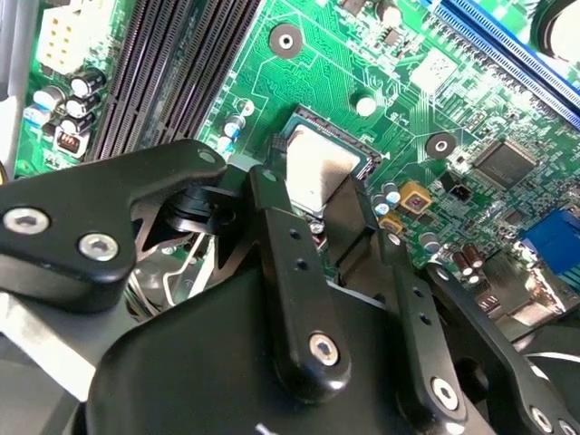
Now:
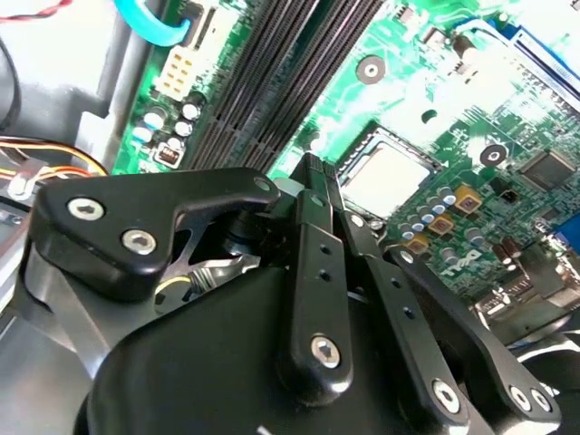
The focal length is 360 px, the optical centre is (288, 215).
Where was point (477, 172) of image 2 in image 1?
[424, 166]
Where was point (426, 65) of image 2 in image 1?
[348, 35]
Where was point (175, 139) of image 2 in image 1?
[68, 121]
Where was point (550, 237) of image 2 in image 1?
[517, 245]
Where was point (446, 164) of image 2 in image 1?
[387, 156]
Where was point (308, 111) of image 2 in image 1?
[217, 89]
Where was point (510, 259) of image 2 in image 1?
[471, 270]
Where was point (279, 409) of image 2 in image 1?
on the gripper
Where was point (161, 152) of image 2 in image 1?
[59, 139]
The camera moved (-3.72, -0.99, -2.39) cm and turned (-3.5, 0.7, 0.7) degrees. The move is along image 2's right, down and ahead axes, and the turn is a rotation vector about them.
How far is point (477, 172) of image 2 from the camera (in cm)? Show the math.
Same point in image 1: (424, 166)
Lens distortion: small
Without the rotation = (424, 166) rotated by (3.5, -0.7, -0.7) degrees = (420, 142)
Disparity in x = 420 - 477 = -57 px
Pixels from centre = 420 - 288 = 132 px
Depth = (focal length × move right - pixels from centre × move ahead) / disparity = (360 × (-3.72) - 132 × (-2.39)) / (-57) = (-1339.2 - (-315.48)) / (-57) = -1023.72 / (-57) = 18.0 cm
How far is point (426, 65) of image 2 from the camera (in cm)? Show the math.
Same point in image 1: (348, 35)
Lens distortion: small
Without the rotation = (348, 35) rotated by (3.5, -0.7, -0.7) degrees = (343, 6)
Disparity in x = 343 - 426 = -83 px
Pixels from centre = 343 - 288 = 55 px
Depth = (focal length × move right - pixels from centre × move ahead) / disparity = (360 × (-3.72) - 55 × (-2.39)) / (-83) = (-1339.2 - (-131.45)) / (-83) = -1207.75 / (-83) = 14.6 cm
